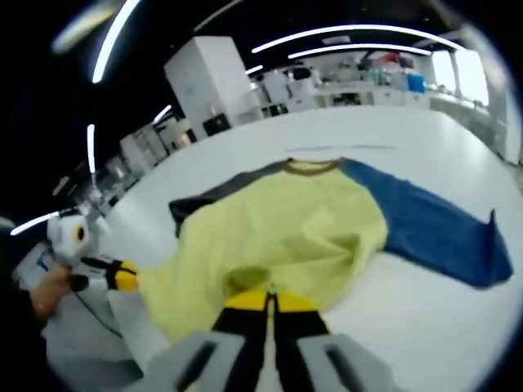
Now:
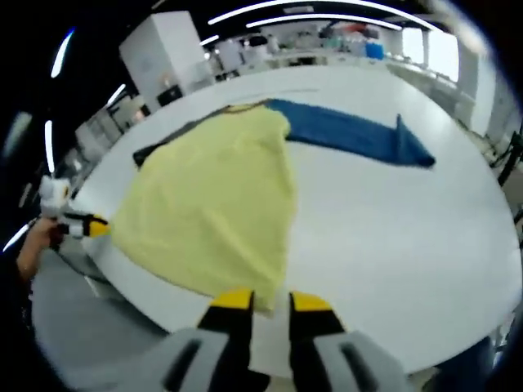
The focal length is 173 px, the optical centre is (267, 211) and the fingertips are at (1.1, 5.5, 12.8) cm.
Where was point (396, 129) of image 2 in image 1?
[489, 233]
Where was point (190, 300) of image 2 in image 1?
out of view
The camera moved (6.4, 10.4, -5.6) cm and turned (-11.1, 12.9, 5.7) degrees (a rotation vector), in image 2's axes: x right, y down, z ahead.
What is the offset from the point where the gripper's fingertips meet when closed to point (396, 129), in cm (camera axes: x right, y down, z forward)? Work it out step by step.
Match in image 1: (489, 233)
Lens distortion: too large to triangulate
Depth ≈ 18.6 cm
Right of the camera ≈ 19.8 cm
Down from the camera ≈ -12.6 cm
From the fingertips = (right, down, depth) − fingertips = (19.8, -12.6, 18.6) − (1.1, 5.5, 12.8) = (18.7, -18.1, 5.8) cm
Between the fingers? no
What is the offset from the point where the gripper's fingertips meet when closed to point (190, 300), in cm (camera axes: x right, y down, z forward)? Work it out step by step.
Match in image 1: out of view, so can't triangulate
Depth ≈ 13.7 cm
Right of the camera ≈ -7.2 cm
Down from the camera ≈ 8.4 cm
From the fingertips = (right, down, depth) − fingertips = (-7.2, 8.4, 13.7) − (1.1, 5.5, 12.8) = (-8.3, 2.9, 0.9) cm
Between the fingers? no
